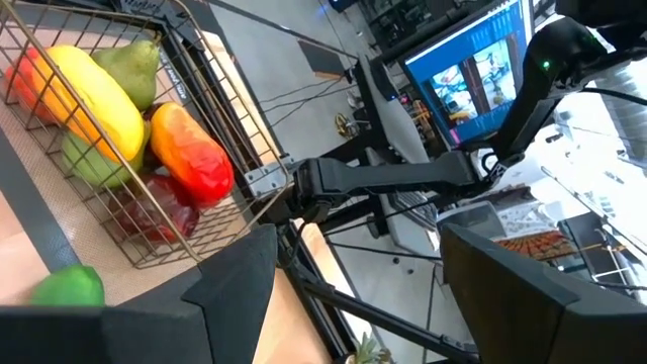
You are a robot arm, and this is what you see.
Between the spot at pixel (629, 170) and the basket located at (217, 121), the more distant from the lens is the spot at pixel (629, 170).
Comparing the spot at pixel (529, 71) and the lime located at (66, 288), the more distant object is the spot at pixel (529, 71).
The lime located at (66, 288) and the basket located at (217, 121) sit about 14.0 in from each other.
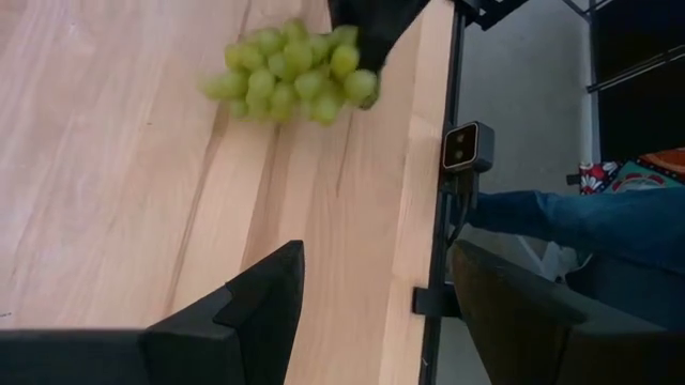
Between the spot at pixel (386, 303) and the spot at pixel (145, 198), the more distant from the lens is the spot at pixel (386, 303).
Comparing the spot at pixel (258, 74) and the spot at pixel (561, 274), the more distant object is the spot at pixel (561, 274).
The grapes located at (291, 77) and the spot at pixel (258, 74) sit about 1.0 in from each other.
